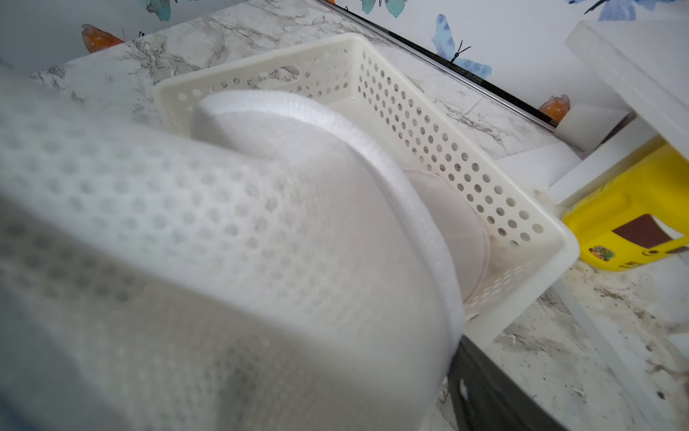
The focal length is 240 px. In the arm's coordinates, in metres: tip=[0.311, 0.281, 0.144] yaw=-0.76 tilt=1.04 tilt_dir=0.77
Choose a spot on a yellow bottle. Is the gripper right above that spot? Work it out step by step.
Yellow bottle: pixel (628, 223)
Where the gripper would land: (336, 367)
Error right in the image ≈ 0.245 m
Error up in the image ≈ 0.098 m
Image right, in the arm's axes = (cos(yaw), sin(yaw)) = (cos(-0.76), sin(-0.76)) = (0.725, -0.689)
Image up, in the arm's axes = (-sin(yaw), cos(yaw)) = (0.689, 0.725)
Move = error right * image right + error up * image up = 0.245 * (0.725, -0.689) + 0.098 * (0.689, 0.725) = (0.245, -0.098) m
Target = tip + move = (0.311, 0.281) + (0.245, -0.098) = (0.556, 0.183) m
Distance to move = sqrt(0.245^2 + (-0.098)^2) = 0.264 m
Lined up (within 0.02 m)? 0.264 >= 0.02, so no
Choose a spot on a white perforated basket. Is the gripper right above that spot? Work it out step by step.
White perforated basket: pixel (336, 69)
Where the gripper would land: (336, 367)
Error right in the image ≈ -0.011 m
Error up in the image ≈ 0.330 m
Image right, in the arm's axes = (cos(yaw), sin(yaw)) = (cos(-0.76), sin(-0.76)) = (0.725, -0.689)
Image up, in the arm's axes = (-sin(yaw), cos(yaw)) = (0.689, 0.725)
Move = error right * image right + error up * image up = -0.011 * (0.725, -0.689) + 0.330 * (0.689, 0.725) = (0.219, 0.247) m
Target = tip + move = (0.311, 0.281) + (0.219, 0.247) = (0.530, 0.528) m
Distance to move = sqrt(0.219^2 + 0.247^2) = 0.330 m
Lined up (within 0.02 m)? 0.330 >= 0.02, so no
